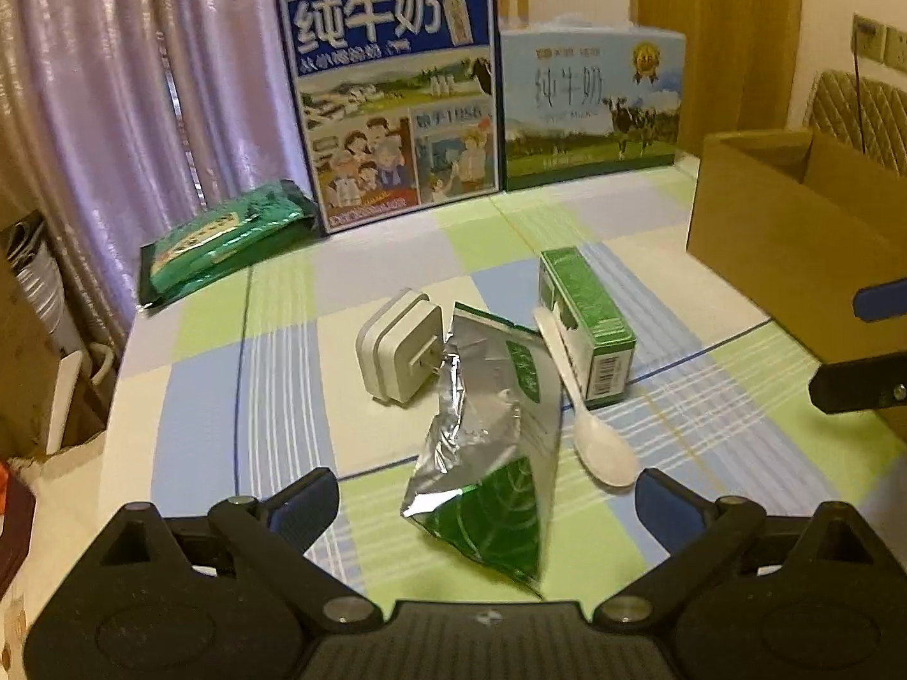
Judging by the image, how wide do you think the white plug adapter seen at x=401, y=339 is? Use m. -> about 0.071 m
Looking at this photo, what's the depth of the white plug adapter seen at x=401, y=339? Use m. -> about 0.289 m
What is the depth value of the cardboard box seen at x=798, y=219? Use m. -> about 0.306 m
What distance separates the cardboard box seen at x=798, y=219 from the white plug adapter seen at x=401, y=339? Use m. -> about 0.314 m
